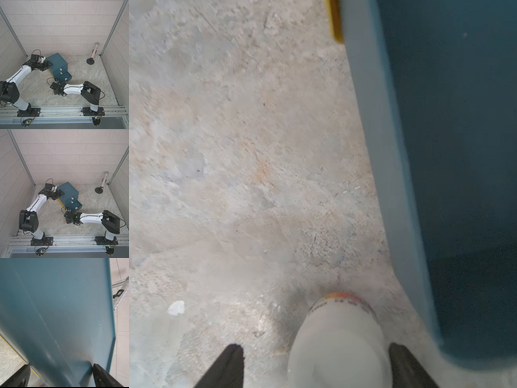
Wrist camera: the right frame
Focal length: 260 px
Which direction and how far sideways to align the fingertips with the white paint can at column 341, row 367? right by 0.3 inches
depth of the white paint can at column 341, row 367 3.2 inches
